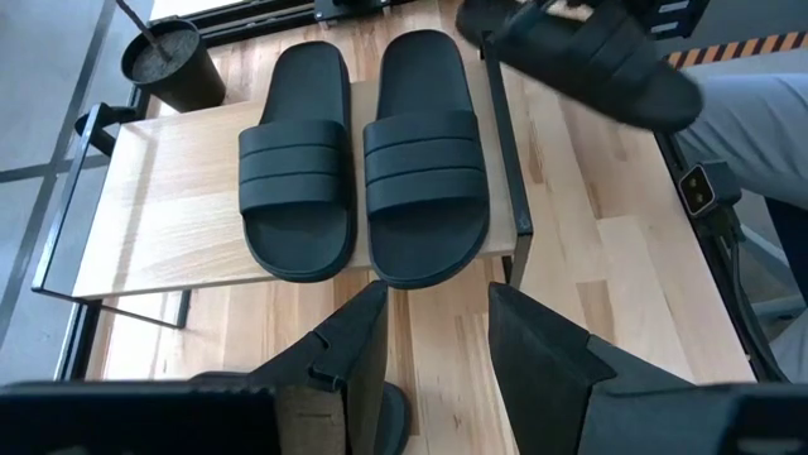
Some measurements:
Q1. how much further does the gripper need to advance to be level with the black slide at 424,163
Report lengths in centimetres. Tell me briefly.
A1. Close to 19.8 centimetres.

